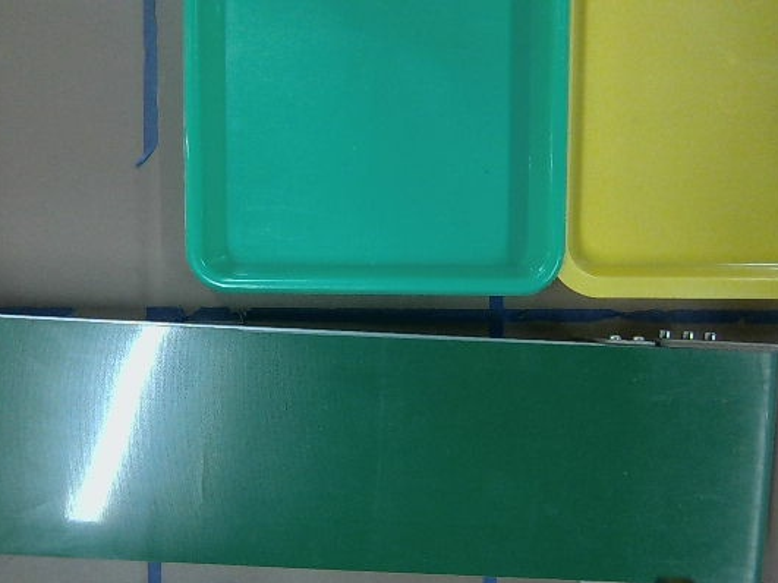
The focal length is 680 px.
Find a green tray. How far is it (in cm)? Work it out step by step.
Pixel: (377, 142)
Edge pixels: (186, 147), (566, 147)
Span in pixels = 566 − 186 = 380 px
Actual span ≈ 24.8 cm
Distance = focal length × actual span ÷ span in pixels = 680 × 24.8 ÷ 380 = 44.4 cm
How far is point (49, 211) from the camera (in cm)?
47.7
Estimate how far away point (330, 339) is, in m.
0.414
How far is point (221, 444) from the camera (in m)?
0.420
